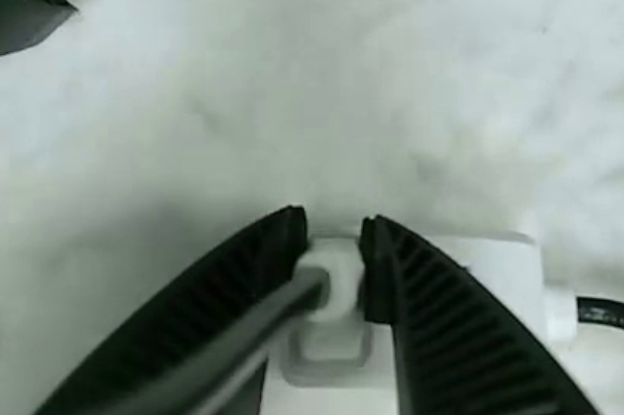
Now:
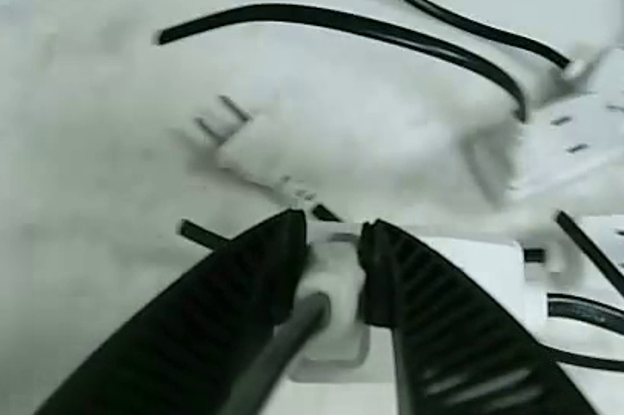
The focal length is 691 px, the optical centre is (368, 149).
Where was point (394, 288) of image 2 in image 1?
on the gripper
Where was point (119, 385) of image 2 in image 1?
on the gripper
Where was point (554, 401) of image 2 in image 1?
on the gripper
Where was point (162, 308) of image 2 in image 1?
on the gripper
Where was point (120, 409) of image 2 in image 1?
on the gripper
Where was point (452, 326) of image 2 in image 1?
on the gripper
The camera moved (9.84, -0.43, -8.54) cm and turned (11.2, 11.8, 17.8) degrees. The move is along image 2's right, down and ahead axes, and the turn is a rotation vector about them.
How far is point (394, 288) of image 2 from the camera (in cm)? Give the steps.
In image 1: it moves with the camera, so can't triangulate
Estimated depth ≈ 11.9 cm
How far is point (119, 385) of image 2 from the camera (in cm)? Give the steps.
In image 1: it moves with the camera, so can't triangulate
Estimated depth ≈ 8.9 cm
